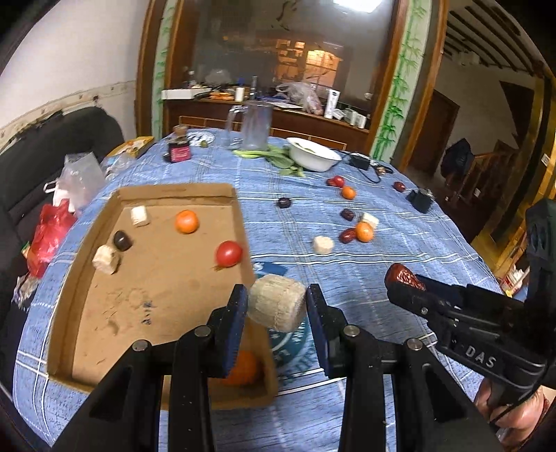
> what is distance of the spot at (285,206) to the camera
Around 14.7 inches.
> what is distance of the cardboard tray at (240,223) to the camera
Around 10.9 inches.
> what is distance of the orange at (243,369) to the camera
Around 5.6 inches.
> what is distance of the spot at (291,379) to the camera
Around 6.4 inches.
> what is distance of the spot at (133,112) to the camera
Around 46.5 inches.
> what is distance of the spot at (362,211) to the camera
Around 16.8 inches.
